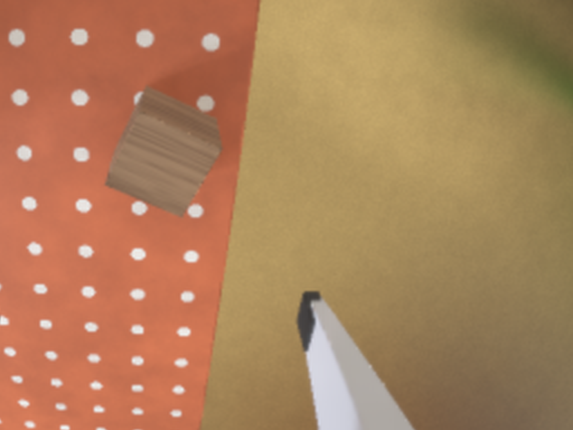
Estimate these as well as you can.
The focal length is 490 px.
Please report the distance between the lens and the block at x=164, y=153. 9.9 inches.
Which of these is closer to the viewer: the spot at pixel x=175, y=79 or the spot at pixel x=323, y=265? The spot at pixel x=175, y=79.
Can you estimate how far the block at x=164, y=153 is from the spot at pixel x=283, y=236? 45.6 inches.
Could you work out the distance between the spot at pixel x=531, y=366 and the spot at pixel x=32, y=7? 92.7 inches.
